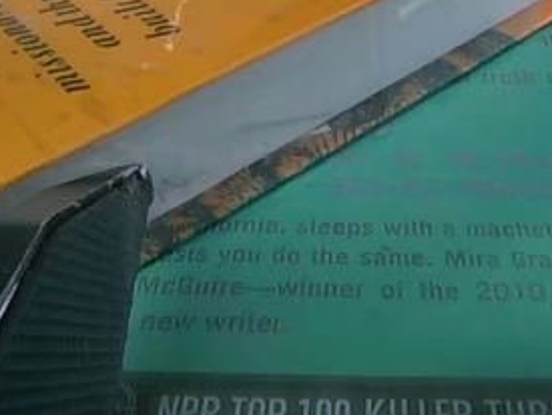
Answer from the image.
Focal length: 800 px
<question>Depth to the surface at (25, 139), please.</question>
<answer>approx. 11.1 cm</answer>
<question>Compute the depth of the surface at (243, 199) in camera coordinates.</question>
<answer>approx. 13.4 cm</answer>
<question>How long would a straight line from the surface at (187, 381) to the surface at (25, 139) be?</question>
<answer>approx. 4.0 cm</answer>
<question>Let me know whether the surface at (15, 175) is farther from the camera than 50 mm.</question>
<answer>yes</answer>
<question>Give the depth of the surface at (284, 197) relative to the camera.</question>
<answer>approx. 13.4 cm</answer>
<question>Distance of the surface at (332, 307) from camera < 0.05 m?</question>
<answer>no</answer>
